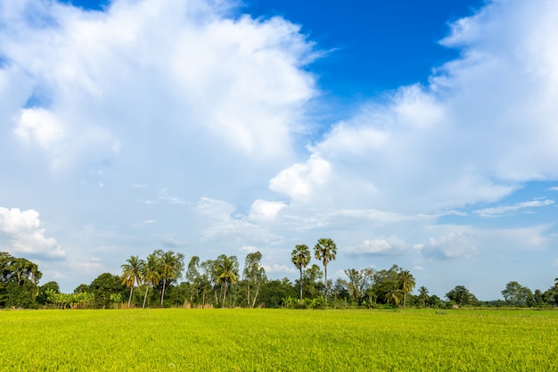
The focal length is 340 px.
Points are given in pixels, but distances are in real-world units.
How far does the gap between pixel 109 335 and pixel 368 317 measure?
2382 centimetres

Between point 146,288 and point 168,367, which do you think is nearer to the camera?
point 168,367

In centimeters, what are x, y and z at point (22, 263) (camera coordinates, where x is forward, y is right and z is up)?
(6588, -4987, -1509)

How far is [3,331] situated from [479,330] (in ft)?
85.0

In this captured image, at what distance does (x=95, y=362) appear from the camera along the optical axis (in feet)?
31.7

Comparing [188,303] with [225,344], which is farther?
[188,303]

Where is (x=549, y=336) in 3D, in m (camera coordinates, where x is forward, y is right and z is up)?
(15.42, 12.33, -6.86)

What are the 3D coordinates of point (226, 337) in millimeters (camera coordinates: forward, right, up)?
(15578, -2400, -6974)

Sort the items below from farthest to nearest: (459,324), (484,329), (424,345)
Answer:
(459,324) > (484,329) > (424,345)

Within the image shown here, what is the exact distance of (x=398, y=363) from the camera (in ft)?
30.6

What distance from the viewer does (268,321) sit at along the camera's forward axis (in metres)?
26.0

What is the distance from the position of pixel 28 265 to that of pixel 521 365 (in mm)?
80820

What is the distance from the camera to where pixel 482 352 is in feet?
36.1

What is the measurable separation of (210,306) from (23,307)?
3570 centimetres

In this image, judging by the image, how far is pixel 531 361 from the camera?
961 cm

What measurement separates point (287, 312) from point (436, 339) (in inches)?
1273

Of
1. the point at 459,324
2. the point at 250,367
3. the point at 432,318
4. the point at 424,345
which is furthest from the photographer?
the point at 432,318

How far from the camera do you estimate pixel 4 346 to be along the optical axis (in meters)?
12.9

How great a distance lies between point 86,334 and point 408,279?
2851 inches

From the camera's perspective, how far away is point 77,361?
9828 millimetres

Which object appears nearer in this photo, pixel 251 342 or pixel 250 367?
pixel 250 367

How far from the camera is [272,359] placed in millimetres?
10008

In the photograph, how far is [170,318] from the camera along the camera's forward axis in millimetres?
29391
